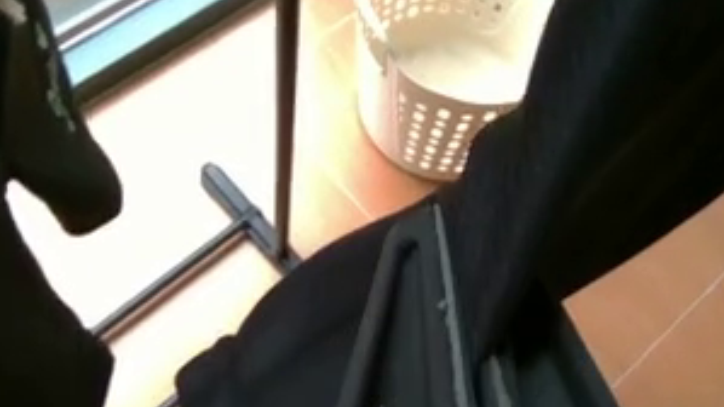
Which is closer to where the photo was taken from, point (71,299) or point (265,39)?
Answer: Point (71,299)
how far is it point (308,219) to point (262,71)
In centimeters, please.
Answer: About 32 centimetres
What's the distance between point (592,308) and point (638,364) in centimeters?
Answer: About 12 centimetres
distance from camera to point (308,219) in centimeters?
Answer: About 137 centimetres
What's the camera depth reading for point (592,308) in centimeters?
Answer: About 135 centimetres
